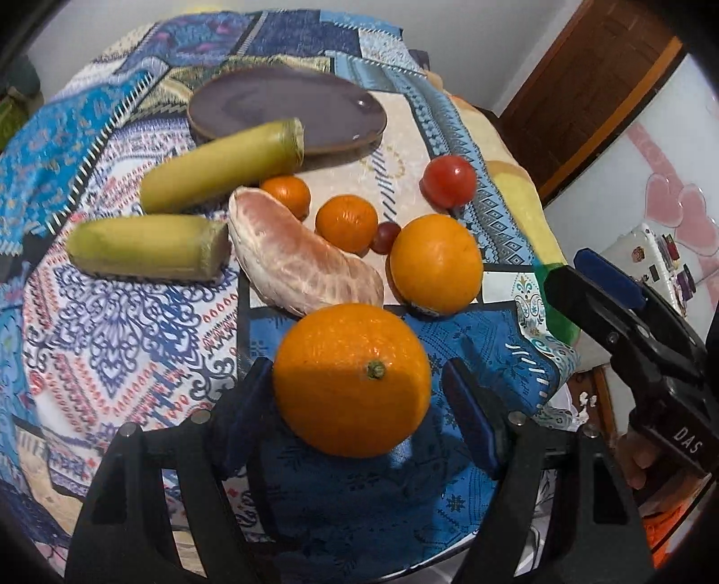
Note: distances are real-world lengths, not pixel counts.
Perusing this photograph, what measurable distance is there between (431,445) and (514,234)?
22.1 cm

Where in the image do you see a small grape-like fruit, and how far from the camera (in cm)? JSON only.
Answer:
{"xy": [385, 236], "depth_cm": 17.5}

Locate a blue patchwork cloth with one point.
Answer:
(111, 288)

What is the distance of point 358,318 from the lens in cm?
10.4

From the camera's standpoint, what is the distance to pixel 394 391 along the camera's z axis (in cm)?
9.5

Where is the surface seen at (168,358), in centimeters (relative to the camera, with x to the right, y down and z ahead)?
(-9.7, 3.4, 11.2)

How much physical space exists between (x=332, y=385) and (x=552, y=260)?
28.5cm

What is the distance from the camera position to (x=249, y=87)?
0.22 meters

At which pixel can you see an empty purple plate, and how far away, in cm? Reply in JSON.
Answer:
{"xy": [287, 107], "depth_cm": 22.8}

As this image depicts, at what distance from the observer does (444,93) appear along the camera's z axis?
346 mm

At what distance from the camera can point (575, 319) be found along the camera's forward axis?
0.290ft

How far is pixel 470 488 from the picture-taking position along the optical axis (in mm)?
136

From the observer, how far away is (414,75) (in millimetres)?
375

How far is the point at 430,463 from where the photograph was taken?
4.70 inches

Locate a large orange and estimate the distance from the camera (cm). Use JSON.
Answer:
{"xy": [352, 380], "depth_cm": 9.2}

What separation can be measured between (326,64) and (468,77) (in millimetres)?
1760

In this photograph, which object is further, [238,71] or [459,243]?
[238,71]

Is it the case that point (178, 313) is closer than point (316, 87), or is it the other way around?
point (178, 313)

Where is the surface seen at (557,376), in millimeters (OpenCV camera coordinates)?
(149, 65, 163)

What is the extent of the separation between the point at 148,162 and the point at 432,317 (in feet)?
0.82

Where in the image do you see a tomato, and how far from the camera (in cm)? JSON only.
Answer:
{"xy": [450, 180], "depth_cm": 20.9}

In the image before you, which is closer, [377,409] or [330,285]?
[377,409]
